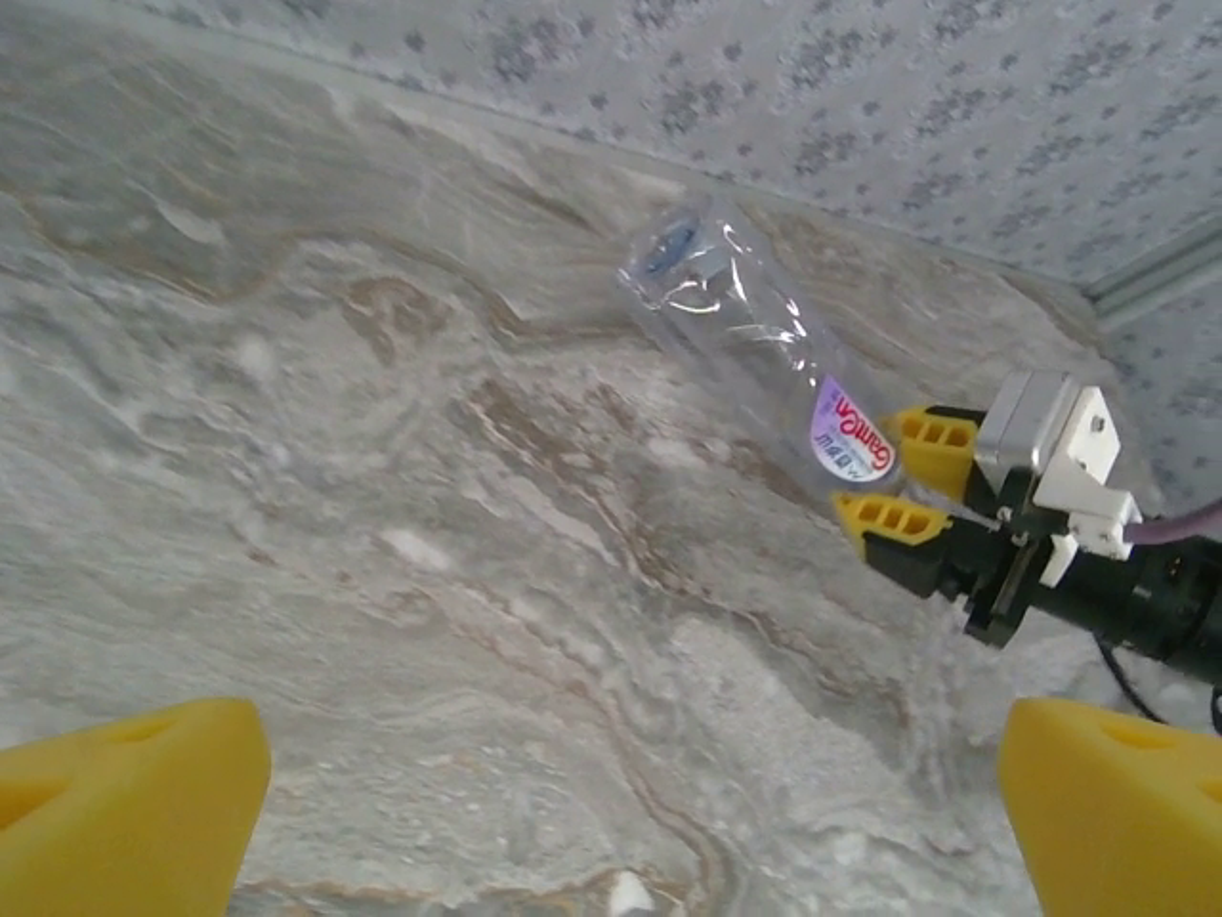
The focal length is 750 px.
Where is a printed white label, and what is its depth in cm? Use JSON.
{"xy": [850, 447], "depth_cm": 32.8}
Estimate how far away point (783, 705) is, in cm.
40.1
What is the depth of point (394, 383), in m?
0.36
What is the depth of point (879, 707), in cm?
43.2
